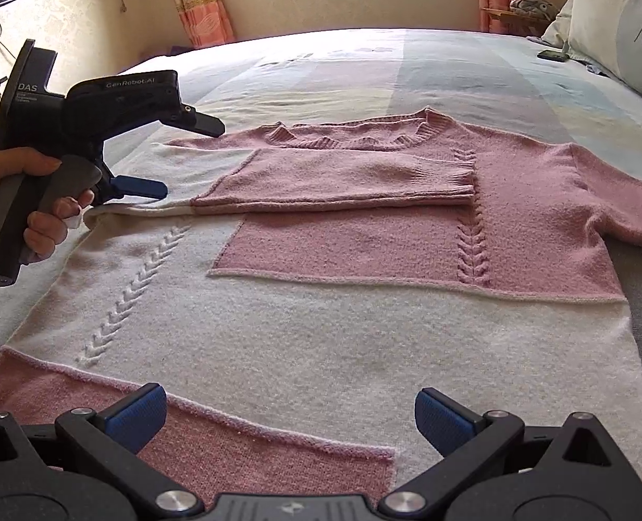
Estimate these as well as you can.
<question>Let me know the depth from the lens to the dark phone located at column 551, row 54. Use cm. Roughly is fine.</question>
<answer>Close to 85 cm.</answer>
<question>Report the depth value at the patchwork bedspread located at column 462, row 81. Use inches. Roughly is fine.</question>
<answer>22 in from the camera.</answer>
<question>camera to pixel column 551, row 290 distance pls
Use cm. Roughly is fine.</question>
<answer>21 cm.</answer>
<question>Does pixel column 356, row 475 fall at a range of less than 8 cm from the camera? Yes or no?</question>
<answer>no</answer>
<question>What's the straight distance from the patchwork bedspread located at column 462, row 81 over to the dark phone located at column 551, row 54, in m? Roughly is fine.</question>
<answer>Approximately 0.60 m.</answer>
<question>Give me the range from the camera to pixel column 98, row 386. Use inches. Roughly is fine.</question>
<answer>Pixel column 98, row 386 sits about 8 in away.</answer>
